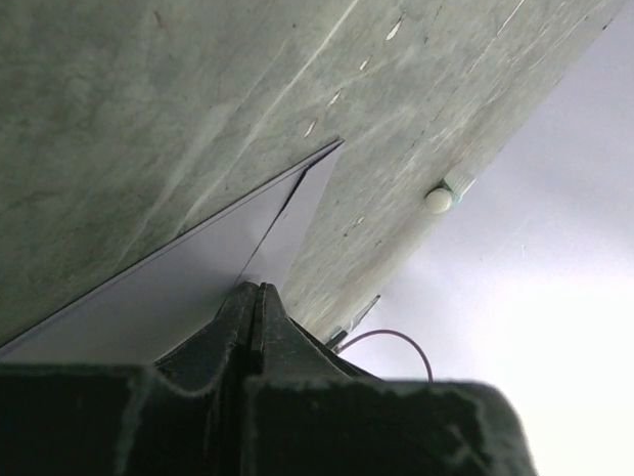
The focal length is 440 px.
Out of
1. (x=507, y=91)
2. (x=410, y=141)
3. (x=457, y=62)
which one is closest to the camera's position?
(x=457, y=62)

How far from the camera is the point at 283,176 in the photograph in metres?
0.112

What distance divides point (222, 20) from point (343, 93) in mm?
52

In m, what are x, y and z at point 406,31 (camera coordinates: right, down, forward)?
(0.022, -0.051, 0.112)

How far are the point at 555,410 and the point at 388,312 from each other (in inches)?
13.11

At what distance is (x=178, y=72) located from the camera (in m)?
0.059

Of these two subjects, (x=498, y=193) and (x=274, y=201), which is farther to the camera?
(x=498, y=193)

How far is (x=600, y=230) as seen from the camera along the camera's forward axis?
76.0 centimetres

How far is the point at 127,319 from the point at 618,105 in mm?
842

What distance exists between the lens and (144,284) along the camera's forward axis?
0.304 ft

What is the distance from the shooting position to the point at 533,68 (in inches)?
13.87

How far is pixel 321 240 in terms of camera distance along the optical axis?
193mm

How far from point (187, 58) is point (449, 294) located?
855 millimetres

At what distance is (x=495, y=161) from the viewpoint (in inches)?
31.53

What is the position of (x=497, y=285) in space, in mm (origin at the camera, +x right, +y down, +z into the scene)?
(322, 85, 828)

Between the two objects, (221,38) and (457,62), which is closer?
(221,38)

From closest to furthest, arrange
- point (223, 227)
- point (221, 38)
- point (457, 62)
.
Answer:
1. point (221, 38)
2. point (223, 227)
3. point (457, 62)

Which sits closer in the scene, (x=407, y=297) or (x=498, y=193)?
(x=498, y=193)

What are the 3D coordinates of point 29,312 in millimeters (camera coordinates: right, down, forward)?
(-47, 12, 67)

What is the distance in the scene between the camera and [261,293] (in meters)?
0.131

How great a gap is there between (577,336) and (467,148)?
1.895ft

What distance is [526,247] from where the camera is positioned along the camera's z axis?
0.803 metres

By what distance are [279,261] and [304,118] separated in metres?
0.071
